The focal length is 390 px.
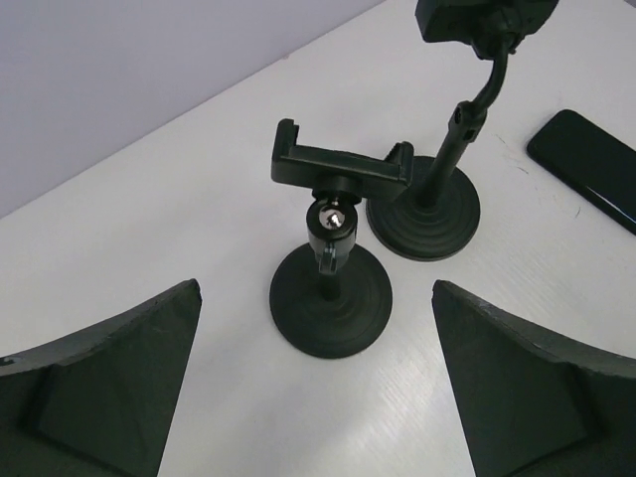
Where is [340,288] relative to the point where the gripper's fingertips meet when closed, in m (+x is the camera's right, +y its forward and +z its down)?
(0.019, 0.198, 0.022)

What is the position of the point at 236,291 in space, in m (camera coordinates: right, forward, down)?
(-0.080, 0.371, 0.044)

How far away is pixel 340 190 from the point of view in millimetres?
200

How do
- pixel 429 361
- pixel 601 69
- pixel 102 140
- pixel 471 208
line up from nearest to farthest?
1. pixel 429 361
2. pixel 471 208
3. pixel 102 140
4. pixel 601 69

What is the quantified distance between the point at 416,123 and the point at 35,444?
1.425ft

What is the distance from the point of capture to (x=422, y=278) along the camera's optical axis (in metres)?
0.37

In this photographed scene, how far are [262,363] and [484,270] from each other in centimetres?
22.4

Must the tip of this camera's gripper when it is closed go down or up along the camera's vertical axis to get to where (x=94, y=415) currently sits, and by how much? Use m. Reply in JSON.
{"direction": "down", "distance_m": 0.019}

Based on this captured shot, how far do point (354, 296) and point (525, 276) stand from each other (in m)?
0.17

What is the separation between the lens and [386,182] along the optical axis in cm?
20.1

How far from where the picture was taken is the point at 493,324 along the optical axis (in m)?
0.10

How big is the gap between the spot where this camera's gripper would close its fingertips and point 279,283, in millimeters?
212

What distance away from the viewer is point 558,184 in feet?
1.32

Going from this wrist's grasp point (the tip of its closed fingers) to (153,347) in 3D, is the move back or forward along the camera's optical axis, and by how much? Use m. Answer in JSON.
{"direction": "back", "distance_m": 0.040}

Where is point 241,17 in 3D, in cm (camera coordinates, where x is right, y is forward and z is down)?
(-8.2, 40.3, -23.7)

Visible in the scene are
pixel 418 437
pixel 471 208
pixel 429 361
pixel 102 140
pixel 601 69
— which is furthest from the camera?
pixel 601 69

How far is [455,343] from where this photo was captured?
0.13 m

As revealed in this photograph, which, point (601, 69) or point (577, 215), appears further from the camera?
point (601, 69)

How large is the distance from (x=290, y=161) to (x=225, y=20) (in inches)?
11.29

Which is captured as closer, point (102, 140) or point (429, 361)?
point (429, 361)

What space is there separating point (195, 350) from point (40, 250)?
0.20m

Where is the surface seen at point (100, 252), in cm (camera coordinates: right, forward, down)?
(-22.1, 39.0, 0.8)

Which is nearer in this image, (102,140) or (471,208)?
(471,208)

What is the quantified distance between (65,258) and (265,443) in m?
0.27

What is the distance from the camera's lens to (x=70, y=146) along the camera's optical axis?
1.295ft

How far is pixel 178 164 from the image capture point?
1.394ft

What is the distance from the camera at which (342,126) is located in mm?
436
